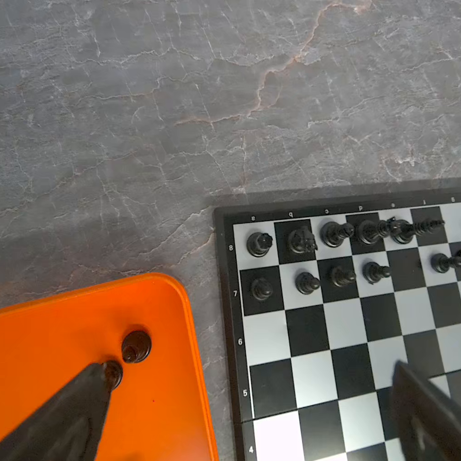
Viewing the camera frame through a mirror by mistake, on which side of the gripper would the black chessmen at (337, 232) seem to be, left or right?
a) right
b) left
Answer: b
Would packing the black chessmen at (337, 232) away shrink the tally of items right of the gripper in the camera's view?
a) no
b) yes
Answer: b
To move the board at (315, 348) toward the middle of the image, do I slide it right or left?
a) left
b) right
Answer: a
